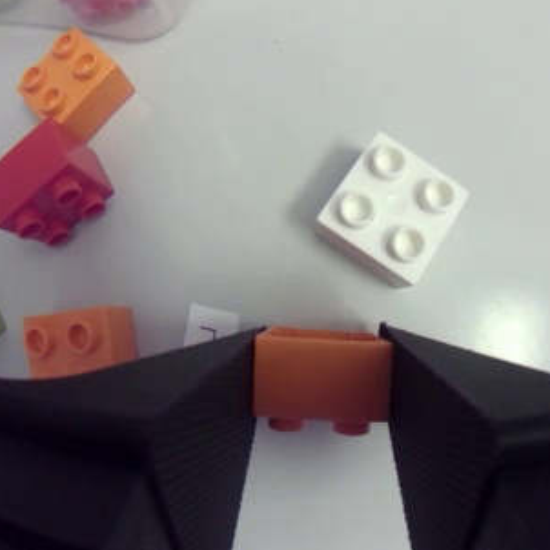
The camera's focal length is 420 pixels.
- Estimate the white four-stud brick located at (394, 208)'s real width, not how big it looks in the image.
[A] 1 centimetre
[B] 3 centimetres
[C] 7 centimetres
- [B]
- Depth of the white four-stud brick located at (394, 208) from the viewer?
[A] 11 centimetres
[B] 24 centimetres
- [A]
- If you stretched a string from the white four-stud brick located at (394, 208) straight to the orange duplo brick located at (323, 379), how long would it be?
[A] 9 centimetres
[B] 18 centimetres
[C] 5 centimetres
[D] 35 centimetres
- [C]
